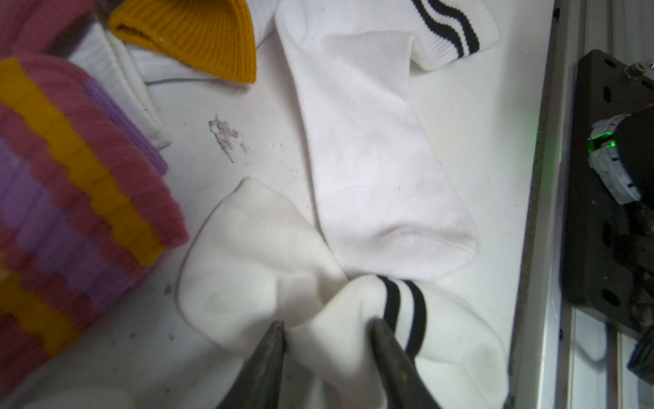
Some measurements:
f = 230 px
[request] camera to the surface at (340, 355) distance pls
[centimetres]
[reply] Approximately 8.1 cm.
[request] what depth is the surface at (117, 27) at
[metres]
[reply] Approximately 0.102 m.
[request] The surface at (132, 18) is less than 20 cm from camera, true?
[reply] Yes.
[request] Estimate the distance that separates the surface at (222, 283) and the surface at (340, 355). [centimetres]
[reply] Approximately 5.7 cm.
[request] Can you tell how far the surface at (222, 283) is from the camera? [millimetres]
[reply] Approximately 101 mm.
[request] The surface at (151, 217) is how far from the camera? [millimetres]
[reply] Approximately 72 mm.
